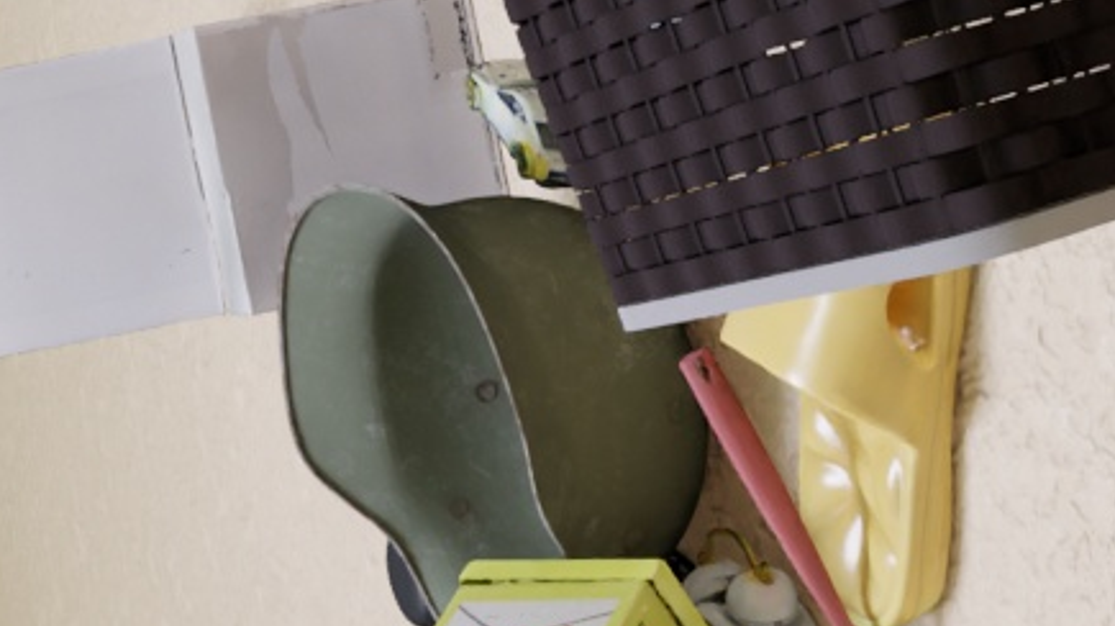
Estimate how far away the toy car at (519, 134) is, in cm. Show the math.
Edge pixels: (483, 63), (568, 190)
Actual size ≈ 7.9 cm
Size in pixels = √((568 − 483)² + (190 − 63)²) = 153 px
Focal length ≈ 2350 px
Depth = focal length × actual size / size in pixels = 2350 × 7.9 / 153 = 121.3 cm
